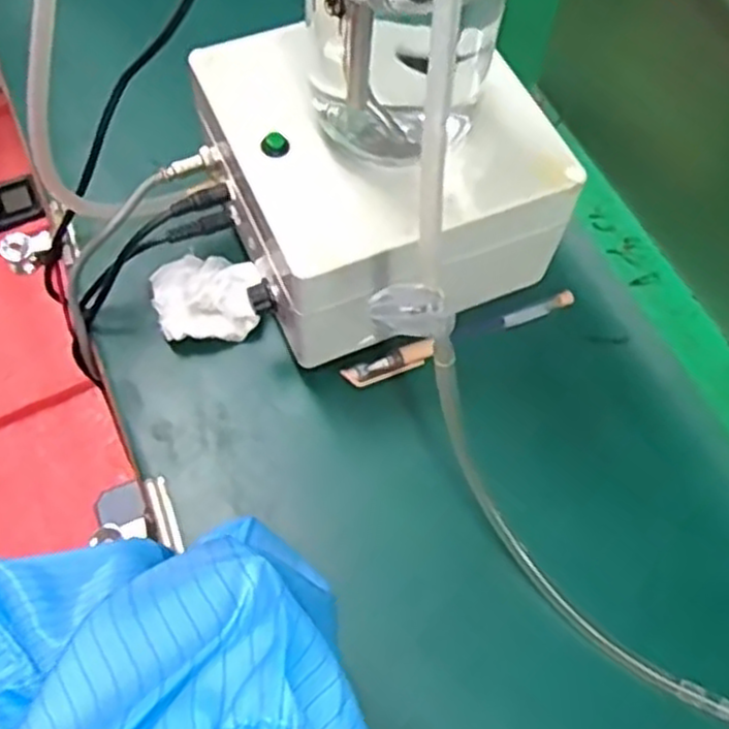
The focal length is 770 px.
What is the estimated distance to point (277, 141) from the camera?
383 mm

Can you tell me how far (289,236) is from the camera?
0.365 meters

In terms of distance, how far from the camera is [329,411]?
43.4 centimetres

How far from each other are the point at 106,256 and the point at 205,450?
12.4cm

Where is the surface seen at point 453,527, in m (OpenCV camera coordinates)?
(0.048, 0.087, 0.411)

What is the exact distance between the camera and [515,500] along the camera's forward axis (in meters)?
0.412

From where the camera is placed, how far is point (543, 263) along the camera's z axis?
0.448 metres

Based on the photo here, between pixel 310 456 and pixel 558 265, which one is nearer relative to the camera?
pixel 310 456

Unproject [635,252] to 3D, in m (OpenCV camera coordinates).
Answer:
(0.172, -0.071, 0.491)

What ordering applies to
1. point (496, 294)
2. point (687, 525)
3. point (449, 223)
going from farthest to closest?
point (496, 294) → point (687, 525) → point (449, 223)

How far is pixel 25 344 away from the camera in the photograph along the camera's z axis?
2.332 feet

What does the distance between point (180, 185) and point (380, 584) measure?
0.247m

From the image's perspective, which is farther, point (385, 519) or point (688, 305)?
point (688, 305)

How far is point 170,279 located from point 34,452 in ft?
1.007

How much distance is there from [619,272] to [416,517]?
0.205 meters

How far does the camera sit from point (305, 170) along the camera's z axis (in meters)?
0.383

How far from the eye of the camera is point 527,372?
45.1 cm

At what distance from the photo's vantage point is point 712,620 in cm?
38.7

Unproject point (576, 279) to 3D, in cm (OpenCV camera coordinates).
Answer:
(13.1, -5.3, 47.6)

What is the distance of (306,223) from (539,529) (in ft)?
0.653

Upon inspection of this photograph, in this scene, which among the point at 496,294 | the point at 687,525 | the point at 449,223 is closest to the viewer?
the point at 449,223

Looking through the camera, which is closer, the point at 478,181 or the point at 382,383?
the point at 478,181

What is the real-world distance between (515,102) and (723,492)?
0.236m
